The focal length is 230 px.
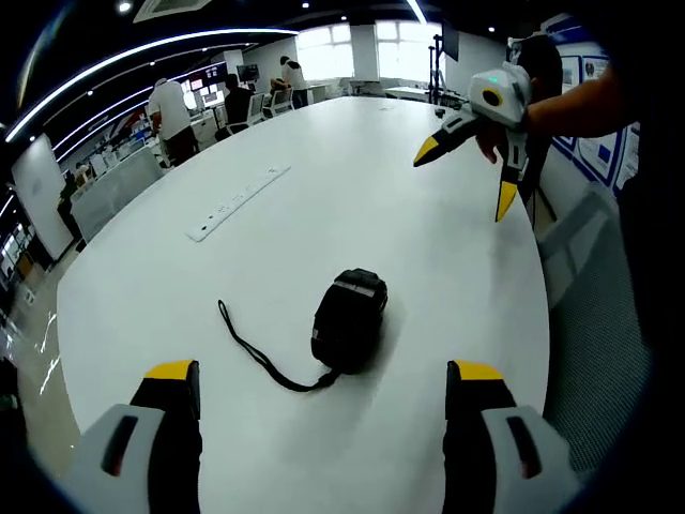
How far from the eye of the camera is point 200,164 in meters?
0.71

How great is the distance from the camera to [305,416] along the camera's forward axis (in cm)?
18.0

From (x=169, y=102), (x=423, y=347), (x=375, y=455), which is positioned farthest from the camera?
(x=169, y=102)

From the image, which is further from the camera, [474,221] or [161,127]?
[161,127]

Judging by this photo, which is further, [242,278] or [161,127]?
[161,127]

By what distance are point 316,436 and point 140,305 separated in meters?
0.34

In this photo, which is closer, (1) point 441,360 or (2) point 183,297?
(1) point 441,360

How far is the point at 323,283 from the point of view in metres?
0.29

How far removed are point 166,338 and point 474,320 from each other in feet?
1.32

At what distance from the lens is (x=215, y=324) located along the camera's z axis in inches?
9.95

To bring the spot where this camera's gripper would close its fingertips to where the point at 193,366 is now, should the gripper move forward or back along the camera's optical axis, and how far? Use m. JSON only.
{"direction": "back", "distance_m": 0.030}

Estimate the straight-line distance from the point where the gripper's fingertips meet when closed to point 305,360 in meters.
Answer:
0.12

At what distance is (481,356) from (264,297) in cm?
27.1

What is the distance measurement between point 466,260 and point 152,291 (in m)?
0.51

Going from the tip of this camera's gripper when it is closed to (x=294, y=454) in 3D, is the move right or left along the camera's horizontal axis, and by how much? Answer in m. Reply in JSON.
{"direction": "left", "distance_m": 0.038}

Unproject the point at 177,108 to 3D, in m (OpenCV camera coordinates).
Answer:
(-1.838, -1.821, 1.732)

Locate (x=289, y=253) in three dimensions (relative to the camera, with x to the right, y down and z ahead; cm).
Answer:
(-6.3, -1.3, 32.8)

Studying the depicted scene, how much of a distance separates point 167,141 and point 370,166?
9.591 ft

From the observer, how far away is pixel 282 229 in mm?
367

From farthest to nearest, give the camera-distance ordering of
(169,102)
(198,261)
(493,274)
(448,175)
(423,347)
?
1. (169,102)
2. (448,175)
3. (198,261)
4. (493,274)
5. (423,347)

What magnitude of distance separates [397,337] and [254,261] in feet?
0.73

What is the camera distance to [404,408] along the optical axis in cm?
17.6

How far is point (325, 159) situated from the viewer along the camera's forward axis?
0.57 meters

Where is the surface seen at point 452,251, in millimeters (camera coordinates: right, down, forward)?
(180, -17, 307)

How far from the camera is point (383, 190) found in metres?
0.43

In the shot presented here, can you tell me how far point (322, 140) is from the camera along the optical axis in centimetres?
69.1

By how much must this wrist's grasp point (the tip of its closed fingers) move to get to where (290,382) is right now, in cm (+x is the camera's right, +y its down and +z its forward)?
(-4.4, 5.8, 8.1)
